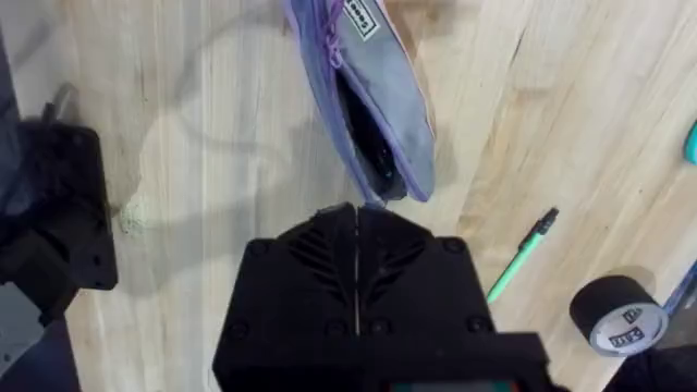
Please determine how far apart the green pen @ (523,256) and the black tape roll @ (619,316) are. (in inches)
About 5.3 in
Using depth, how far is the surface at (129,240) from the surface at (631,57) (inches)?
About 21.6 in
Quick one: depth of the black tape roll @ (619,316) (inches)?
About 18.6 in
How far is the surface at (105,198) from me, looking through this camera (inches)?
About 16.4 in
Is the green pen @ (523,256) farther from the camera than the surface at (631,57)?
Yes
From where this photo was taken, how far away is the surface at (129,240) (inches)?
About 17.5 in
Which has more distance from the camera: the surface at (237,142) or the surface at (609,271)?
The surface at (609,271)
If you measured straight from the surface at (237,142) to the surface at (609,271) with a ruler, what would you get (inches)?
About 18.6 in
